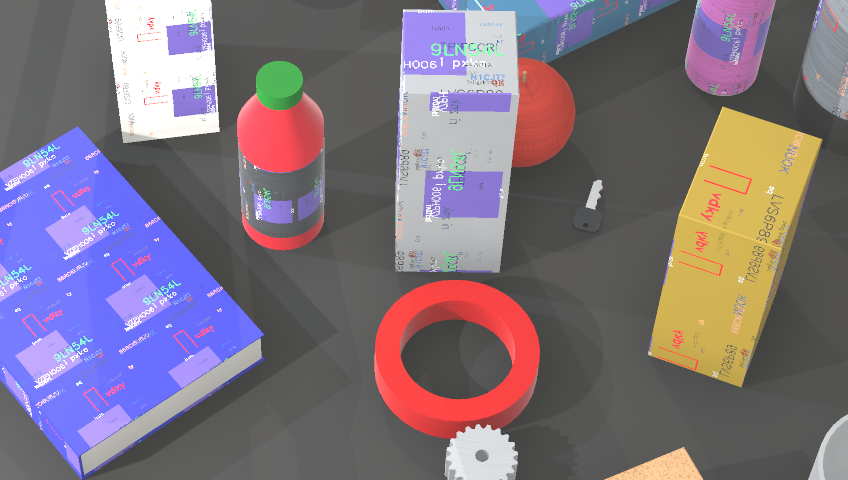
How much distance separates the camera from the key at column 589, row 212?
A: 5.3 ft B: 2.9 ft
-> A
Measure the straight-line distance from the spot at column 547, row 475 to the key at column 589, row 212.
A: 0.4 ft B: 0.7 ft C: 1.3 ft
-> B
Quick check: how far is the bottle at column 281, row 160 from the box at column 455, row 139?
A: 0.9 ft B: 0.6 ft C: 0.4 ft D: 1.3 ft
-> C
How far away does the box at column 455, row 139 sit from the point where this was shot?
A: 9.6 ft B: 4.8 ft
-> B
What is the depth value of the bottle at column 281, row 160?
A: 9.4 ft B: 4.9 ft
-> B
